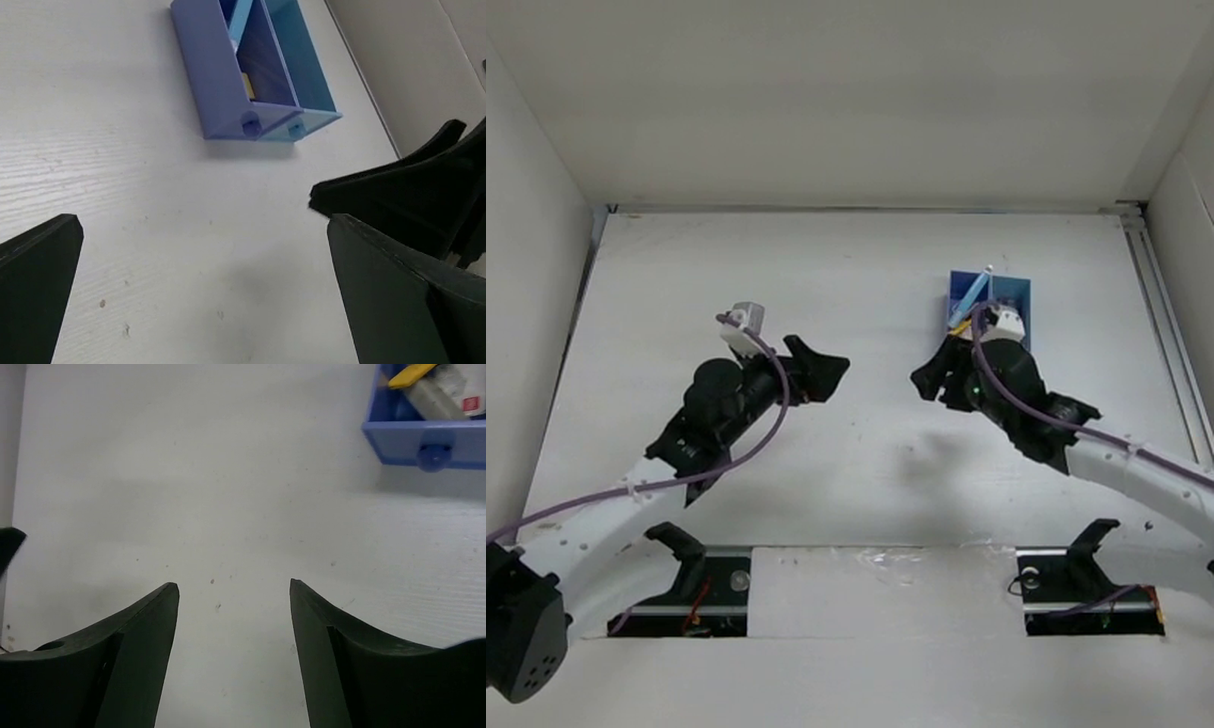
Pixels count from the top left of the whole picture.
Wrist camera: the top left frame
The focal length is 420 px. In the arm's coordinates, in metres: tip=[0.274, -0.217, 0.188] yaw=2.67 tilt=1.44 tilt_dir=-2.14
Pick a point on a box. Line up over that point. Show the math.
Box: at (217, 53)
Spot straight below the gripper: (44, 308)
Gap right in the image ≈ 0.099 m
Gap up in the image ≈ 0.246 m
Image right, in the arm's axes = (cos(yaw), sin(yaw)) = (cos(2.67), sin(2.67)) = (-0.891, 0.454)
Image up, in the arm's axes = (-sin(yaw), cos(yaw)) = (-0.454, -0.891)
Move = gap right * image right + gap up * image up = 0.099 * (-0.891, 0.454) + 0.246 * (-0.454, -0.891) = (-0.200, -0.174) m
Target = tip + move = (0.274, -0.217) + (-0.200, -0.174) = (0.074, -0.391) m
Length of the move = sqrt((-0.200)^2 + (-0.174)^2) = 0.265 m
Lined up before moving (within 0.02 m)? 0.265 >= 0.02, so no
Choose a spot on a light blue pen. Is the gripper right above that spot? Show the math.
Light blue pen: at (240, 9)
Spot straight below the gripper: (44, 308)
Gap right in the image ≈ 0.116 m
Gap up in the image ≈ 0.306 m
Image right, in the arm's axes = (cos(yaw), sin(yaw)) = (cos(2.67), sin(2.67)) = (-0.891, 0.454)
Image up, in the arm's axes = (-sin(yaw), cos(yaw)) = (-0.454, -0.891)
Move = gap right * image right + gap up * image up = 0.116 * (-0.891, 0.454) + 0.306 * (-0.454, -0.891) = (-0.242, -0.220) m
Target = tip + move = (0.274, -0.217) + (-0.242, -0.220) = (0.032, -0.437) m
Length of the move = sqrt((-0.242)^2 + (-0.220)^2) = 0.327 m
Lined up (within 0.02 m)? 0.327 >= 0.02, so no
